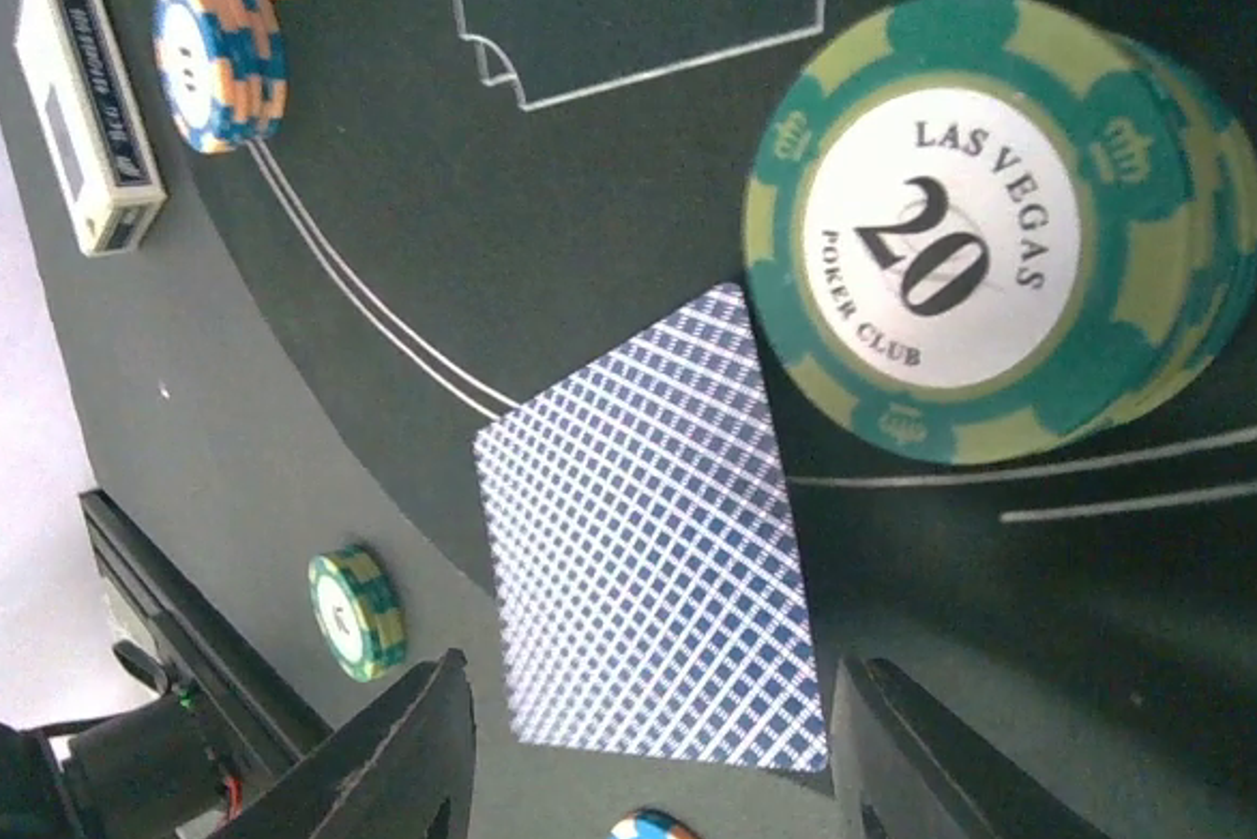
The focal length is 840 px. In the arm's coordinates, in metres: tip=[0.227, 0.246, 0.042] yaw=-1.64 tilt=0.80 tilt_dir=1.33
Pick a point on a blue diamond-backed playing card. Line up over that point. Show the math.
Blue diamond-backed playing card: pixel (653, 616)
Going straight down, the gripper lands at: (808, 601)
Error right in the image ≈ -0.027 m
Error up in the image ≈ -0.014 m
Image right, in the arm's axes = (cos(yaw), sin(yaw)) = (cos(-1.64), sin(-1.64)) = (-0.069, -0.998)
Image up, in the arm's axes = (-sin(yaw), cos(yaw)) = (0.998, -0.069)
Move = error right · image right + error up · image up = -0.027 · (-0.069, -0.998) + (-0.014) · (0.998, -0.069) = (-0.012, 0.028) m
Target = tip + move = (0.227, 0.246) + (-0.012, 0.028) = (0.215, 0.274) m
Distance to move = √((-0.012)² + 0.028²) = 0.030 m
Lined up already (within 0.02 m)? 0.030 ≥ 0.02, so no
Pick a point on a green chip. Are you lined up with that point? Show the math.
Green chip: pixel (968, 213)
Going straight down, the gripper lands at: (808, 601)
Error right in the image ≈ 0.024 m
Error up in the image ≈ 0.055 m
Image right, in the arm's axes = (cos(yaw), sin(yaw)) = (cos(-1.64), sin(-1.64)) = (-0.069, -0.998)
Image up, in the arm's axes = (-sin(yaw), cos(yaw)) = (0.998, -0.069)
Move = error right · image right + error up · image up = 0.024 · (-0.069, -0.998) + 0.055 · (0.998, -0.069) = (0.053, -0.028) m
Target = tip + move = (0.227, 0.246) + (0.053, -0.028) = (0.280, 0.218) m
Distance to move = √(0.053² + (-0.028)²) = 0.060 m
Lined up (within 0.02 m)? 0.060 ≥ 0.02, so no
